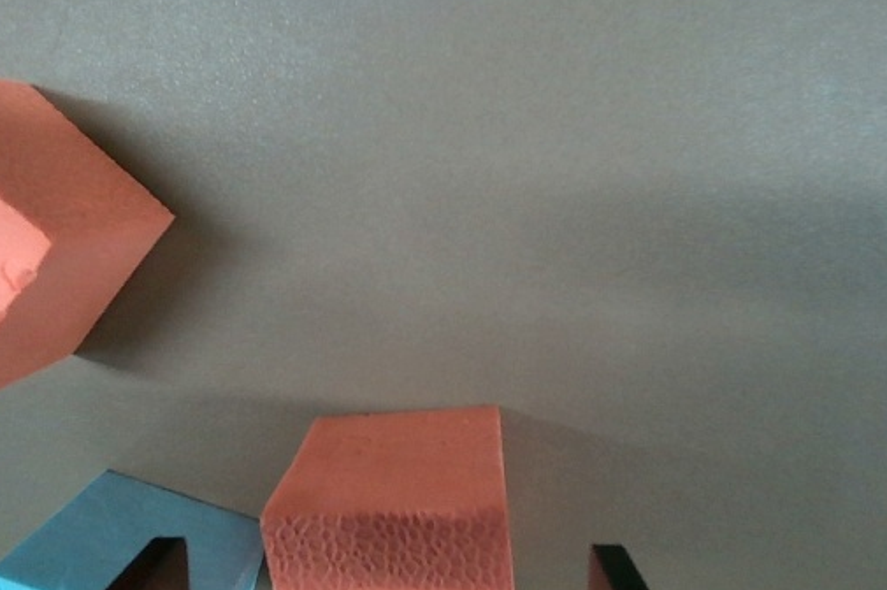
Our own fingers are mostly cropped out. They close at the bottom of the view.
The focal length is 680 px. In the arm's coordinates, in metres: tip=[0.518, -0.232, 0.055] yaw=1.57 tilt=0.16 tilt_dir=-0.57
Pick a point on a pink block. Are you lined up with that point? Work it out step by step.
Pink block: pixel (385, 517)
Going straight down, the gripper lands at: (390, 576)
Error right in the image ≈ -0.001 m
Error up in the image ≈ 0.015 m
Image right, in the arm's axes = (cos(yaw), sin(yaw)) = (cos(1.57), sin(1.57)) = (0.001, 1.000)
Image up, in the arm's axes = (-sin(yaw), cos(yaw)) = (-1.000, 0.001)
Move = error right × image right + error up × image up = -0.001 × (0.001, 1.000) + 0.015 × (-1.000, 0.001) = (-0.015, -0.001) m
Goal = tip + move = (0.518, -0.232) + (-0.015, -0.001) = (0.503, -0.233) m
Length of the move = √((-0.015)² + (-0.001)²) = 0.015 m
Lined up (within 0.02 m)? 0.015 < 0.02, so yes
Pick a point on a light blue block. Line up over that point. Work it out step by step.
Light blue block: pixel (65, 564)
Going straight down, the gripper lands at: (390, 576)
Error right in the image ≈ -0.095 m
Error up in the image ≈ -0.010 m
Image right, in the arm's axes = (cos(yaw), sin(yaw)) = (cos(1.57), sin(1.57)) = (0.001, 1.000)
Image up, in the arm's axes = (-sin(yaw), cos(yaw)) = (-1.000, 0.001)
Move = error right × image right + error up × image up = -0.095 × (0.001, 1.000) + (-0.010) × (-1.000, 0.001) = (0.010, -0.095) m
Goal = tip + move = (0.518, -0.232) + (0.010, -0.095) = (0.528, -0.327) m
Length of the move = √(0.010² + (-0.095)²) = 0.096 m
Lined up before the move (within 0.02 m)? 0.096 ≥ 0.02, so no
